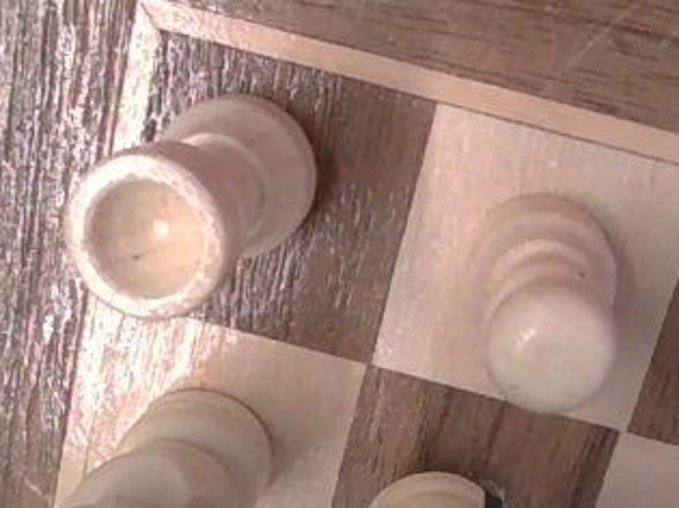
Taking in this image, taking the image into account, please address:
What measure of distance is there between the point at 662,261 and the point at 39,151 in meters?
0.07

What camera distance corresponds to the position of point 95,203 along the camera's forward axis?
0.07 meters

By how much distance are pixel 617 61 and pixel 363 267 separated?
35 mm

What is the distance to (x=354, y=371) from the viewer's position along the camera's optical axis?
0.11m

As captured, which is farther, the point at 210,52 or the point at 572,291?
the point at 210,52

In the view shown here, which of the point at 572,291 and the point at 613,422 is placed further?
the point at 613,422

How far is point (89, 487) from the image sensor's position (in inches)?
3.54

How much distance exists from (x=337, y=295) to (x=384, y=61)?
0.03 meters

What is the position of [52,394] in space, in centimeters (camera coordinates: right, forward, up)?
(-3.4, 11.4, -1.7)

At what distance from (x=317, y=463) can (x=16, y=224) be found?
0.04m

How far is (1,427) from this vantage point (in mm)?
116

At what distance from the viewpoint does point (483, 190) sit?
98 millimetres

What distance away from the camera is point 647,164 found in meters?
0.10

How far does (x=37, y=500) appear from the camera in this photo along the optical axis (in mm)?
118

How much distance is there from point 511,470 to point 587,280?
3.6 cm

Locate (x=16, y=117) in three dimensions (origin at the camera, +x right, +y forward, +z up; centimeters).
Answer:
(-3.5, 10.5, 1.5)

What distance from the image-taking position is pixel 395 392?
0.348ft

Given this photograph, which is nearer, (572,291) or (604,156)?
(572,291)

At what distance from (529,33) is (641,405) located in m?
0.04

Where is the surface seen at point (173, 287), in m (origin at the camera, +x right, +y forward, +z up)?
(-0.013, 0.074, -0.003)

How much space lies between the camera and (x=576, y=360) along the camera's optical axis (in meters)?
0.07
